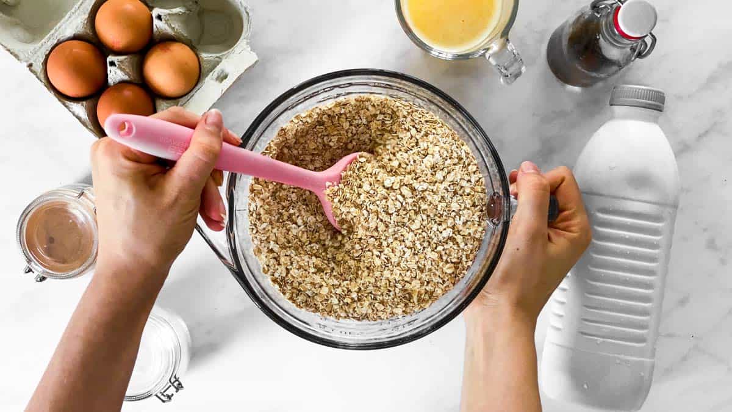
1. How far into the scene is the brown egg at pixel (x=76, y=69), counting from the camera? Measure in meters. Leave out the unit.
0.550
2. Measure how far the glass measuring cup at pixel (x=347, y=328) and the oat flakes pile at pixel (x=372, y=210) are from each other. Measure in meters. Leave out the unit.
0.089
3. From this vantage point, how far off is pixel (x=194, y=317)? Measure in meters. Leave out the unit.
0.635
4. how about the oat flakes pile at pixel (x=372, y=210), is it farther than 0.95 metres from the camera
No
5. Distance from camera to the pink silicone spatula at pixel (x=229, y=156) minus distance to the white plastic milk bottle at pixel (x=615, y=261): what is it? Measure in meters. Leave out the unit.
-0.103
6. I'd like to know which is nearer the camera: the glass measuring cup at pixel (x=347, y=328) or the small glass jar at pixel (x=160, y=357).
glass measuring cup
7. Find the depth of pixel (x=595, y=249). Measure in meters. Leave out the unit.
0.587
